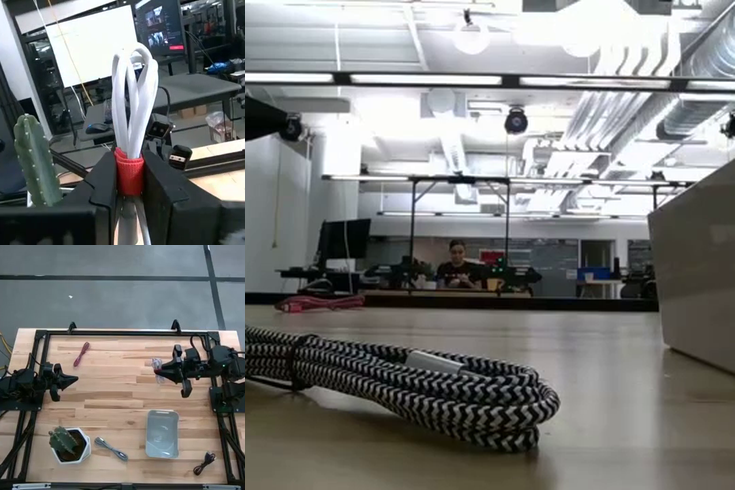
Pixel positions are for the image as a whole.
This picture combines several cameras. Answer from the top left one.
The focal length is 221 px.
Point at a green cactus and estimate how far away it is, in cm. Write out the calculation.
Location: (35, 160)
Edge pixels: (20, 163), (52, 156)
Apparent size = √((52 - 20)² + (163 - 156)²) = 33 px
Real size ≈ 6.4 cm
Depth = focal length × real size / apparent size = 221 × 6.4 / 33 = 42.9 cm
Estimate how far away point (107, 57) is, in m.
3.301
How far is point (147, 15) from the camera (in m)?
1.268
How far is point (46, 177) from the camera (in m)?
0.457
